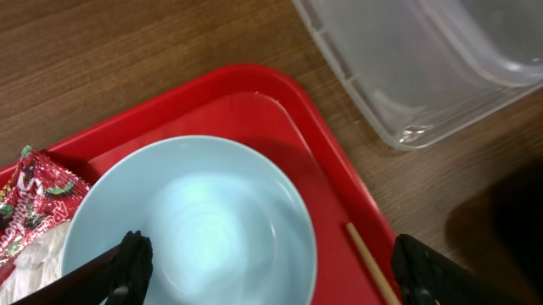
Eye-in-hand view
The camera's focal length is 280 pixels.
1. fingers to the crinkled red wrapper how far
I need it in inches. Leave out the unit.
6.3
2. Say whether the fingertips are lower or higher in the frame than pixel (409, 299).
higher
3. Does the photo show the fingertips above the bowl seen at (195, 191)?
no
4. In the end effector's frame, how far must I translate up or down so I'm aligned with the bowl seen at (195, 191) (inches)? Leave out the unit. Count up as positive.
-1.2
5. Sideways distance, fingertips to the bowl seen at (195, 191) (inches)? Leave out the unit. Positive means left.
2.0
